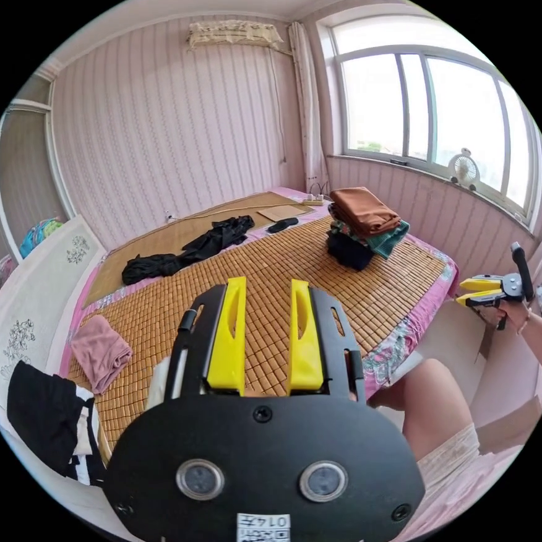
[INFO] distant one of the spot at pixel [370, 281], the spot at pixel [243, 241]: The spot at pixel [243, 241]
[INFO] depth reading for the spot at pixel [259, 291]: 76.7 cm
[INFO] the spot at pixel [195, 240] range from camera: 116.5 cm
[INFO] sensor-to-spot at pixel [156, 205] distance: 162.3 cm
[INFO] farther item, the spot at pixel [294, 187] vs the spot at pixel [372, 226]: The spot at pixel [294, 187]
